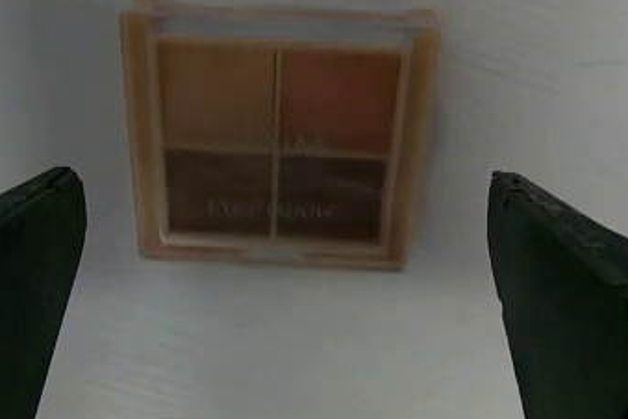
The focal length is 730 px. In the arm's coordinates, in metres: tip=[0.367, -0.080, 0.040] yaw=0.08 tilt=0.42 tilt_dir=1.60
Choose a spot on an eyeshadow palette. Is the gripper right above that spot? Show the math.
Eyeshadow palette: pixel (278, 121)
Spot straight below the gripper: (284, 138)
Gap right in the picture ≈ -0.001 m
Gap up in the picture ≈ 0.004 m
Picture right, in the arm's axes = (cos(yaw), sin(yaw)) = (cos(0.08), sin(0.08)) = (0.997, 0.080)
Picture up, in the arm's axes = (-sin(yaw), cos(yaw)) = (-0.080, 0.997)
Move = gap right × picture right + gap up × picture up = -0.001 × (0.997, 0.080) + 0.004 × (-0.080, 0.997) = (-0.001, 0.004) m
Target = tip + move = (0.367, -0.080) + (-0.001, 0.004) = (0.366, -0.076) m
Distance to move = √((-0.001)² + 0.004²) = 0.004 m
Lined up (within 0.02 m)? 0.004 < 0.02, so yes
